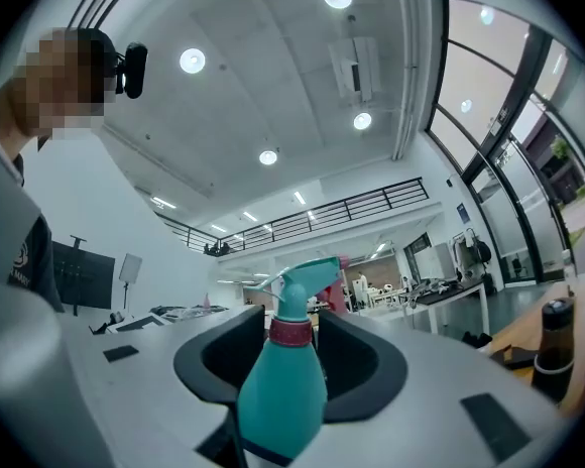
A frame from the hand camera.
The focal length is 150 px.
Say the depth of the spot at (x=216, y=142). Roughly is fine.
3.7 m

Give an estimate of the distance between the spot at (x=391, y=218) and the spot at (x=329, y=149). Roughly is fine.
2.9 m

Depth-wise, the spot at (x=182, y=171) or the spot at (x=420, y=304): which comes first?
The spot at (x=420, y=304)

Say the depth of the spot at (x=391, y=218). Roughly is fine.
3.6 m

